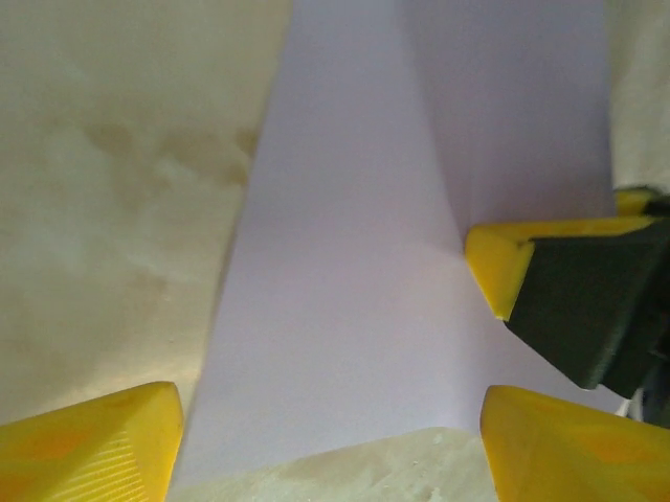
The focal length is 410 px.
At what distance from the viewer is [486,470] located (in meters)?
0.280

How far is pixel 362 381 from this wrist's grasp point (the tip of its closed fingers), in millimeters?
82

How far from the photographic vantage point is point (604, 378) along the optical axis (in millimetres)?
142

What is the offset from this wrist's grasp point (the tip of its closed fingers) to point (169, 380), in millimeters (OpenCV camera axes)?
(-46, 1, 22)

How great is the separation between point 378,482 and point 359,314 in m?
0.094

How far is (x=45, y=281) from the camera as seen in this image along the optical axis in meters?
0.092

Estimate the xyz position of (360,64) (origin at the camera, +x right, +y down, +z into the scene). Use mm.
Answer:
(11, -63, 136)

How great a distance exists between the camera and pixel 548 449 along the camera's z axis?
0.223ft

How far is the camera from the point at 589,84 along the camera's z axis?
0.834 feet

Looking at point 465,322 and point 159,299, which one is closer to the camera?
point 159,299

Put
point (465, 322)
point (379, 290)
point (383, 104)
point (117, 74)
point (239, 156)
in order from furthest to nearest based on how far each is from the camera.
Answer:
point (465, 322) > point (379, 290) > point (383, 104) > point (239, 156) > point (117, 74)

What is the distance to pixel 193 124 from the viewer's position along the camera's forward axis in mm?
106

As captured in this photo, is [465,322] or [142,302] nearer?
[142,302]

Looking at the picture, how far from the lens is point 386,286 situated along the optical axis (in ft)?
0.554

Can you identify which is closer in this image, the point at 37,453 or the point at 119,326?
the point at 37,453

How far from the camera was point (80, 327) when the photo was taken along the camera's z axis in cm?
9.9

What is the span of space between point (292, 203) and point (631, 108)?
0.320 m

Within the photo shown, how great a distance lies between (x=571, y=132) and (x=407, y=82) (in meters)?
0.156

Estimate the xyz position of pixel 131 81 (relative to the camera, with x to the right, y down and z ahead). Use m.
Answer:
(-0.045, -0.040, 0.094)

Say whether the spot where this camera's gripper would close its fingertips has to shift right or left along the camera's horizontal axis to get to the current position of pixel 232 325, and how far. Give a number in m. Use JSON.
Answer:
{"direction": "left", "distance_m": 0.030}

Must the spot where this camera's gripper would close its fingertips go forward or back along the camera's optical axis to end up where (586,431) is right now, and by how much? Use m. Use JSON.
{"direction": "back", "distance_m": 0.022}

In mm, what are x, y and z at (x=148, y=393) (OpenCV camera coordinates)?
(-37, 29, 84)

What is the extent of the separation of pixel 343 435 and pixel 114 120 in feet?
0.471

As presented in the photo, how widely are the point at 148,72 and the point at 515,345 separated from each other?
0.256 meters

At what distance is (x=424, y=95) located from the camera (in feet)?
0.522

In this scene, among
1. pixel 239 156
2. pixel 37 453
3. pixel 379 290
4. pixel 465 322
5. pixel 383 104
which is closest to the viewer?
pixel 37 453

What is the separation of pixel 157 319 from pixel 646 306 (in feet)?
0.489
